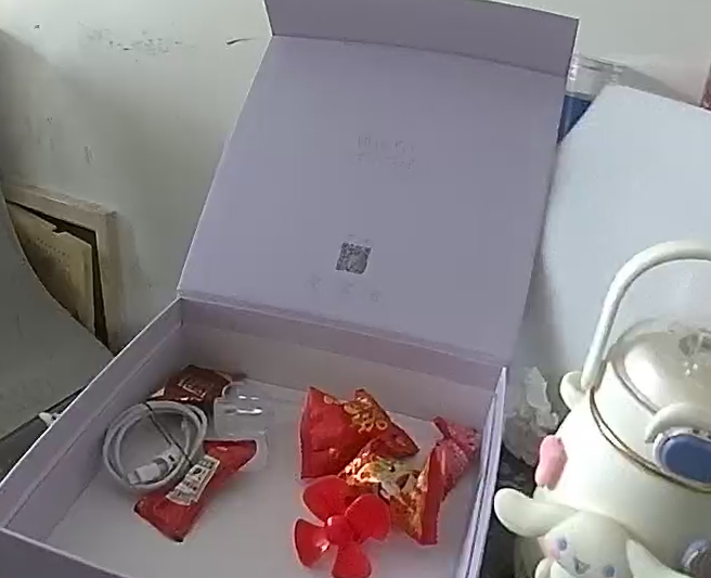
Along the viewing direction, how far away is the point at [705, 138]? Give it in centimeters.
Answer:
34.4
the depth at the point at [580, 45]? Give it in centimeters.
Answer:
53.2
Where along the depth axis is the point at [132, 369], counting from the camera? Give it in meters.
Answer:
0.395
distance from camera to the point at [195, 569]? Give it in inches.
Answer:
12.2
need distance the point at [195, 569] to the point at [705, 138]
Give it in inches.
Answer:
14.5
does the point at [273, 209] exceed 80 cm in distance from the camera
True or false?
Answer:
False.
